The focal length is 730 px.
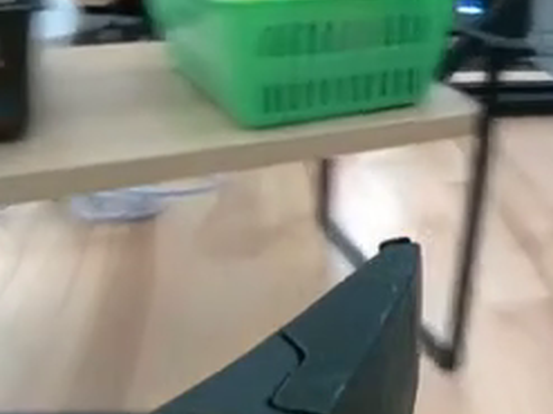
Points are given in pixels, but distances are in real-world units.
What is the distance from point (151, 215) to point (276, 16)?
1.091ft

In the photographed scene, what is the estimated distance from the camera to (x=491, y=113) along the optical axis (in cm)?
31.9

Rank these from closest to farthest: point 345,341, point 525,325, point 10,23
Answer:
point 345,341
point 10,23
point 525,325

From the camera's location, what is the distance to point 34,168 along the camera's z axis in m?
0.289

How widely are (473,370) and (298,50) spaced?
204mm

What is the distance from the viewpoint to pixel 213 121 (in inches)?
12.94

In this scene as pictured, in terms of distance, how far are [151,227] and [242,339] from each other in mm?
169

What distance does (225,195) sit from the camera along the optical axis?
626 millimetres

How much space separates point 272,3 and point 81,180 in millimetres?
97

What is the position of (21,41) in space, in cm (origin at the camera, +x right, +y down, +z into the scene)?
(-9.0, -6.1, 28.8)

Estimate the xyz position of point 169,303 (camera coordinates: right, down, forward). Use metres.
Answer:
(-0.062, 0.059, 0.482)

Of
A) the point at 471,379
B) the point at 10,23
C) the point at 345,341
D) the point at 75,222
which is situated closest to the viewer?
the point at 345,341

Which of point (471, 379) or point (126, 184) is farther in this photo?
point (471, 379)

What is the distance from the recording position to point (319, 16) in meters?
0.293

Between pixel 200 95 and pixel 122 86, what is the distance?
4.4 centimetres

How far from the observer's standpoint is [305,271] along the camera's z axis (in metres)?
0.501

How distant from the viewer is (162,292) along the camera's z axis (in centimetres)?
49.4

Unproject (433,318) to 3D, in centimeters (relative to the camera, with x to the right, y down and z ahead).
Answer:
(9.5, 6.8, 43.7)

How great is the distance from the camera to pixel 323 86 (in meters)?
0.312

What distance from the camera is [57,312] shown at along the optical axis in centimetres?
48.3

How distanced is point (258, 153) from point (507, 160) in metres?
0.412

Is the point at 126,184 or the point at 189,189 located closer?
the point at 126,184

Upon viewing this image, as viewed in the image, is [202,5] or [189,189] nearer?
[202,5]
